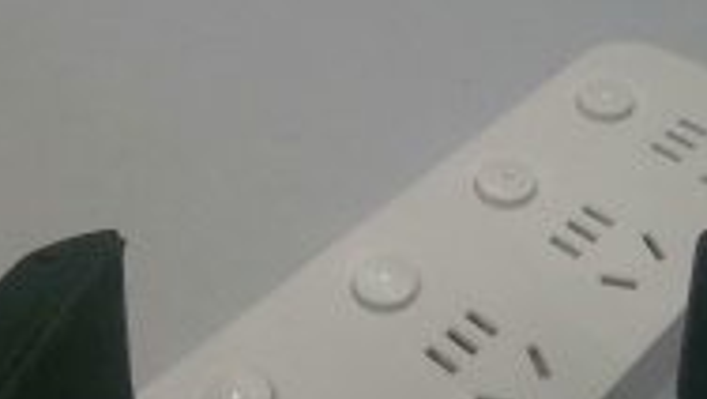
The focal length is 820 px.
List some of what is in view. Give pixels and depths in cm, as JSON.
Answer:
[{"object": "strip", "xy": [460, 344], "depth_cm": 17.0}]

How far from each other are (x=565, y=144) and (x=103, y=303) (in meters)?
0.152

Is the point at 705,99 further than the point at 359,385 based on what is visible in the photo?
Yes

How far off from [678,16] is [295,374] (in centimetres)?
21.4

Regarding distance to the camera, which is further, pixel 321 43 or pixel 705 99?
pixel 321 43

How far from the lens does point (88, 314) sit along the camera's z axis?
82mm

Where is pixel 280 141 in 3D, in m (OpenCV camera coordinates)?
(-0.024, -0.018, 0.261)

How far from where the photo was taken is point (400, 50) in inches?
11.52

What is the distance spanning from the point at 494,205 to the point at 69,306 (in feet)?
0.439

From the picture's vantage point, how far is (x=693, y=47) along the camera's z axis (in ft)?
0.951

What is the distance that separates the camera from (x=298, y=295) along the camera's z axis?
0.179 m

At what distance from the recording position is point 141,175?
251mm

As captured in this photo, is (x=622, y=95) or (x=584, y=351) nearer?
(x=584, y=351)

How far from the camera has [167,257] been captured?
0.228 m

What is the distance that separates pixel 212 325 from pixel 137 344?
0.020 m

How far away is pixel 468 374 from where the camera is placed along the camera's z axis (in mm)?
165

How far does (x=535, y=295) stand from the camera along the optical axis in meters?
0.179

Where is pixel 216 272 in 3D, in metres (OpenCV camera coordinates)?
(-0.038, 0.020, 0.224)
